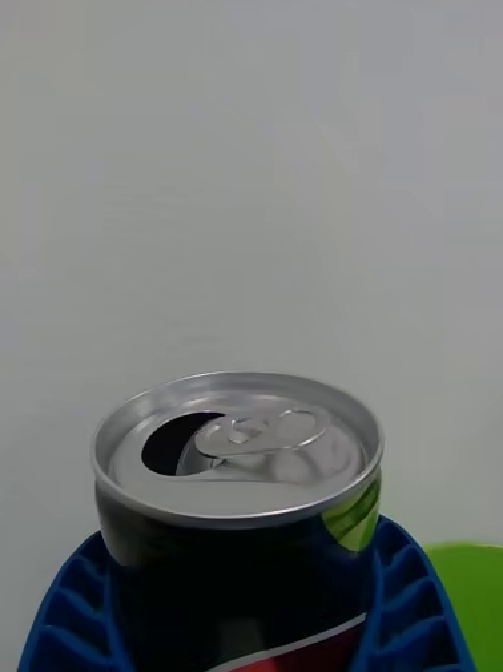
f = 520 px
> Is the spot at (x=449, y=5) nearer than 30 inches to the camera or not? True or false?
True
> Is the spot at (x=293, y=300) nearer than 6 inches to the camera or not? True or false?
False
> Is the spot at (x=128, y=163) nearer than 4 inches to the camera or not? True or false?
False
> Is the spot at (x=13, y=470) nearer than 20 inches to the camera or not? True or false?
True
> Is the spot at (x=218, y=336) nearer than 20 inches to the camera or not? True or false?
True
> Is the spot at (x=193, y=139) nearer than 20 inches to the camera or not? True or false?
True
